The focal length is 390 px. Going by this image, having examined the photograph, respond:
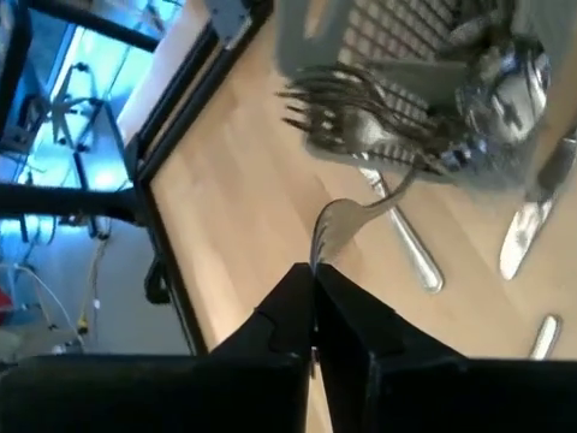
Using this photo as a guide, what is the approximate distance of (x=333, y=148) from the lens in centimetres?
20.7

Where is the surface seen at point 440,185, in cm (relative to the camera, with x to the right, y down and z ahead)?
(13.1, -2.6, 34.1)

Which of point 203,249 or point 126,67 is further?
point 126,67

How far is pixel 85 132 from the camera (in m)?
2.859

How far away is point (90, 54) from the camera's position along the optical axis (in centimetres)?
283.4

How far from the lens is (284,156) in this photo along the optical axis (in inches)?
18.10

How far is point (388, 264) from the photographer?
371 millimetres

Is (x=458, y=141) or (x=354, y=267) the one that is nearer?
(x=458, y=141)

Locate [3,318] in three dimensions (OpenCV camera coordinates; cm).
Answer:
(-271.4, 96.6, 353.3)

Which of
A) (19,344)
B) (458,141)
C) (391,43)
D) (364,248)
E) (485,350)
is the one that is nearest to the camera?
(458,141)

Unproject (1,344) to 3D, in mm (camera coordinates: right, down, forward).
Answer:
(-2462, 1099, 3187)

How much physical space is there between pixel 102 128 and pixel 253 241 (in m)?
2.615

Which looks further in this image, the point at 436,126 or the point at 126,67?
the point at 126,67

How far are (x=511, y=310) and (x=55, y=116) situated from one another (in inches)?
131.85

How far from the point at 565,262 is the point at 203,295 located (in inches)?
16.84

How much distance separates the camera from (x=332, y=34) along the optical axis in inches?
8.73

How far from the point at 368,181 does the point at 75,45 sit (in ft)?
10.496

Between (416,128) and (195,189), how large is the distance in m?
0.417

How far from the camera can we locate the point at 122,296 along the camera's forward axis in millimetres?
2535

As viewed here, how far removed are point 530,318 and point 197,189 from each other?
1.418 feet

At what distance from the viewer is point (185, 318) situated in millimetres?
559

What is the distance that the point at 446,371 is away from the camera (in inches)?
1.56

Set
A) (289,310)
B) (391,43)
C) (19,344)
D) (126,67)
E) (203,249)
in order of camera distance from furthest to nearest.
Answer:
(19,344)
(126,67)
(203,249)
(391,43)
(289,310)
